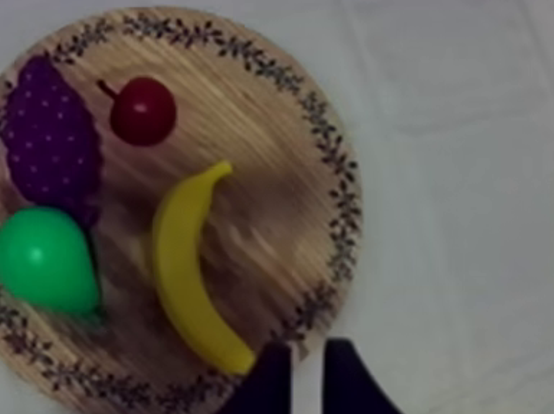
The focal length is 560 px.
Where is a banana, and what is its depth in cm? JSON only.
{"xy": [210, 338], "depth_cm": 35.2}
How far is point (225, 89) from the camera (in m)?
0.40
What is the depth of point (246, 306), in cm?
39.2
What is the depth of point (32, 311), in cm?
34.1
